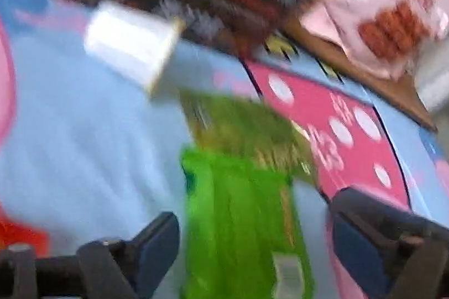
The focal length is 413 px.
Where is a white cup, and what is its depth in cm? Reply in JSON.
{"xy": [131, 46], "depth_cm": 19.5}
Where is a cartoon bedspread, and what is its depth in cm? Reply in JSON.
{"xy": [75, 132], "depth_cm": 17.4}
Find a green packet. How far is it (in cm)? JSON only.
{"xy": [245, 232], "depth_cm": 18.5}
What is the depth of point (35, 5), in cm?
20.0
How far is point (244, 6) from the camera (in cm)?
27.8
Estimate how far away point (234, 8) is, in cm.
27.6
